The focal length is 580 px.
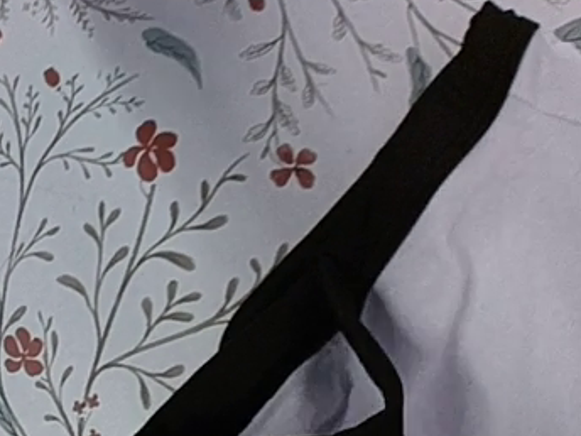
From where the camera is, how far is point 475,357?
146mm

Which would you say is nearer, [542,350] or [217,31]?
[542,350]

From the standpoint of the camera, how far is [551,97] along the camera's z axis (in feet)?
0.502

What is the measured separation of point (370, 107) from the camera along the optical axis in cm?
17.8

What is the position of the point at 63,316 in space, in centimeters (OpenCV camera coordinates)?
(-7.1, 3.1, 16.9)

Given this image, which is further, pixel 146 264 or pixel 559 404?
pixel 146 264

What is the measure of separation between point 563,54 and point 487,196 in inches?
1.94

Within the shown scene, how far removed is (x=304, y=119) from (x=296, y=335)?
0.222 feet

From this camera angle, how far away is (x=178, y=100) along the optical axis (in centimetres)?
18.4

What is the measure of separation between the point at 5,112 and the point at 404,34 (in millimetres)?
143

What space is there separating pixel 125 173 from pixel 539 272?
0.421 ft

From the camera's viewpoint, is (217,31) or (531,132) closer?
(531,132)

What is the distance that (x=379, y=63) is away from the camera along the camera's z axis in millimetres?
182

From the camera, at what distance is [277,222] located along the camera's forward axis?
0.562 feet

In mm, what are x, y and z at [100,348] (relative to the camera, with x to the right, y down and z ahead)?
(-57, 40, 166)

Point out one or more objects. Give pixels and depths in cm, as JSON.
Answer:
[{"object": "white fabric", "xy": [548, 370], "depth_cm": 14.2}]

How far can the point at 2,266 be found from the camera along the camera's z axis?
0.174 m

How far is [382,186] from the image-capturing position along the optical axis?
15.9cm
